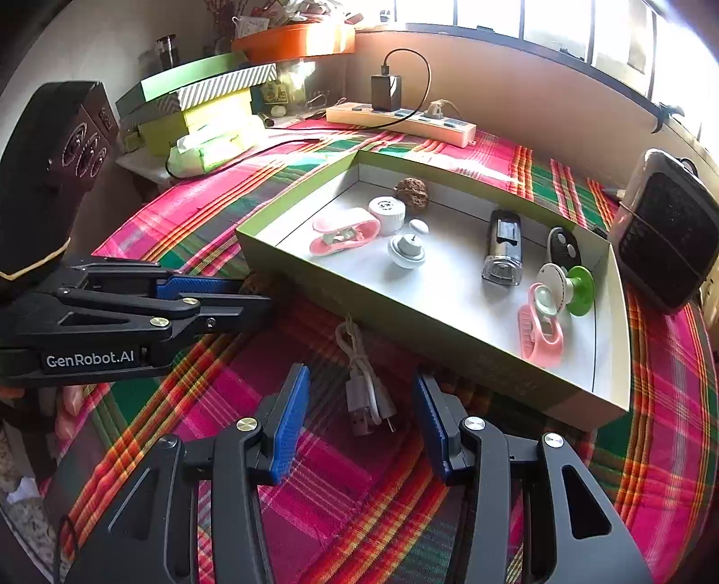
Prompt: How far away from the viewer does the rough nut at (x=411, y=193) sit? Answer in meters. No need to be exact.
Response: 0.19 meters

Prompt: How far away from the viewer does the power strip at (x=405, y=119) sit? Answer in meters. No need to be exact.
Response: 0.35 meters

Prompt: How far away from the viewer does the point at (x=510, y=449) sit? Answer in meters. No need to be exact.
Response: 0.07 meters

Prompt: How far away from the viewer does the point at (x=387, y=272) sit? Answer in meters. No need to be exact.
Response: 0.18 meters

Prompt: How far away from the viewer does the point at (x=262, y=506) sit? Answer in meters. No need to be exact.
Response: 0.09 meters

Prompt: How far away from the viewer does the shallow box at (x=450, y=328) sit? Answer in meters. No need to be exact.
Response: 0.11 meters

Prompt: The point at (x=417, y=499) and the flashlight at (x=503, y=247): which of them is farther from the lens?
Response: The flashlight at (x=503, y=247)

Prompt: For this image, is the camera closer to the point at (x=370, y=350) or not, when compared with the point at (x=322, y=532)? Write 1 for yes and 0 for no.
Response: 0

